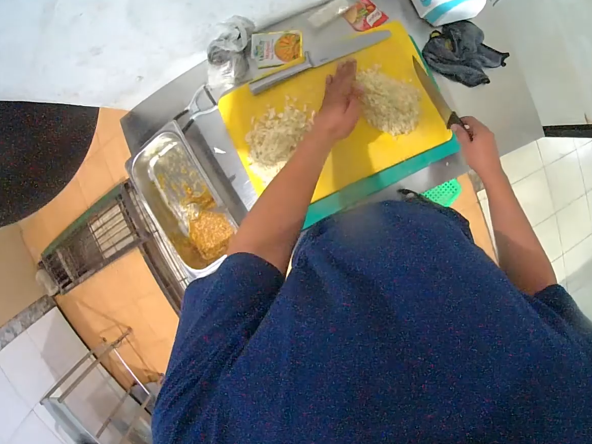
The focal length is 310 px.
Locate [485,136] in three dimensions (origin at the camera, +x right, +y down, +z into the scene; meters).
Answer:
(0.355, -0.165, 0.500)

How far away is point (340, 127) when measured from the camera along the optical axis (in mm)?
547

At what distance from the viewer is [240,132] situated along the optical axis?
64.8cm

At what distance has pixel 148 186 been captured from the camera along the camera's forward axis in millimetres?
703

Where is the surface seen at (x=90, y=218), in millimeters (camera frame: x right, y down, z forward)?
(-1270, -6, 1596)

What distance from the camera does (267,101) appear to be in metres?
0.62

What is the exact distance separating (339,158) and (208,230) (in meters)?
0.34

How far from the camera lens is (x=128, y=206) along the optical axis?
1529mm

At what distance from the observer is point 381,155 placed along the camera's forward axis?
0.63 meters

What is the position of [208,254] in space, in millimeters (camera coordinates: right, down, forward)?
(-213, 79, 733)

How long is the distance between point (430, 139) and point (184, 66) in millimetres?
573

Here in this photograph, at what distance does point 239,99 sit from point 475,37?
55.4 cm

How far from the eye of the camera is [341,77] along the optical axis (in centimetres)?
58.3

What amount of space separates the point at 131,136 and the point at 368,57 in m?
0.59

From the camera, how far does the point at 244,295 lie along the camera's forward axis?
33.8 centimetres

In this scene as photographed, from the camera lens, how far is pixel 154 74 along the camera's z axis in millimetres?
583

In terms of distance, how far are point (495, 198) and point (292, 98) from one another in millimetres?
442
